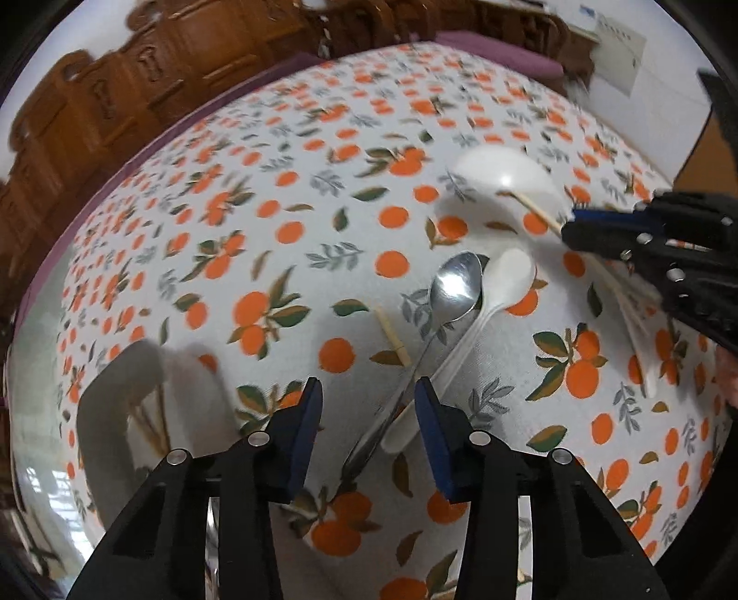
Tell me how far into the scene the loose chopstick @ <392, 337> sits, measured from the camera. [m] The loose chopstick @ <392, 337> is at a depth of 0.162 m.
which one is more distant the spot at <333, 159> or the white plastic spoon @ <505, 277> Seen from the camera, of the spot at <333, 159> and the white plastic spoon @ <505, 277> the further one is the spot at <333, 159>.
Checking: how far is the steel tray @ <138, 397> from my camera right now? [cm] In this image, the depth of the steel tray @ <138, 397> is roughly 15.6 cm.
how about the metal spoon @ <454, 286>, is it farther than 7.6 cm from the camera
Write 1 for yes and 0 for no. 1
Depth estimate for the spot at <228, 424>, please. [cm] The z-distance from the camera to the spot at <228, 424> is 14.3 cm.
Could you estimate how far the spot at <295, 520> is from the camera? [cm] The estimated depth of the spot at <295, 520> from the camera is 12.7 cm.
